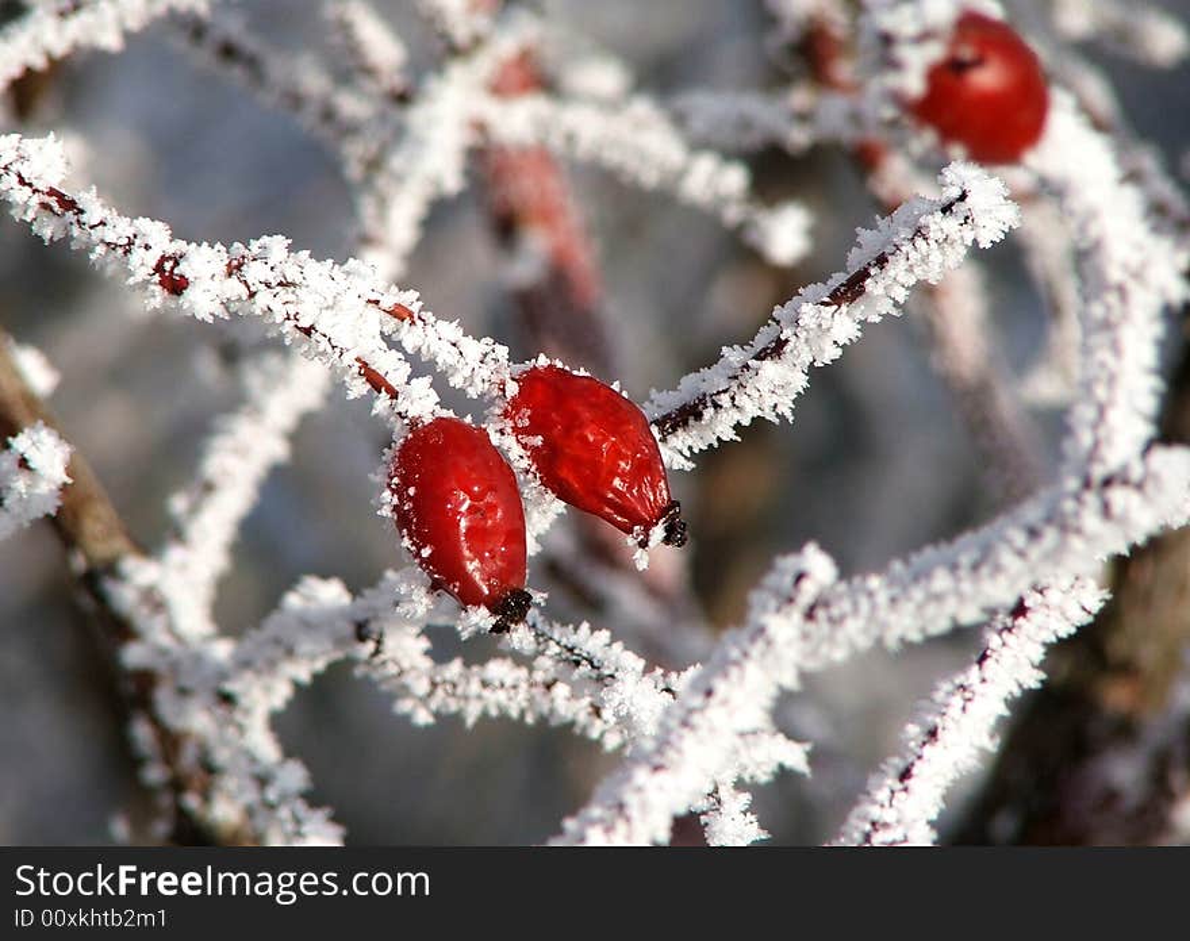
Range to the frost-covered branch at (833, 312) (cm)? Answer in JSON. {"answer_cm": 15.2}
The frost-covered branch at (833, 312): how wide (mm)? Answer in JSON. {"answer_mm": 6}
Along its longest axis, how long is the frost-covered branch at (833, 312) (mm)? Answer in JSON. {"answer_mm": 38}
